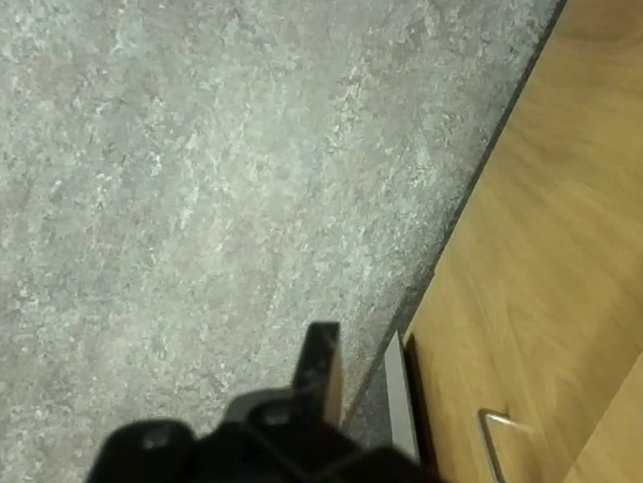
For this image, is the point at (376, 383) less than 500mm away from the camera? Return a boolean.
false
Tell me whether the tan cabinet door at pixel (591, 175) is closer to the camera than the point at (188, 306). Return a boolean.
true
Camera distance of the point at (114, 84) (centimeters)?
about 104.0cm
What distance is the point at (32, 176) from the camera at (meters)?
about 1.087m
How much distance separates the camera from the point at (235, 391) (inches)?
about 47.0in
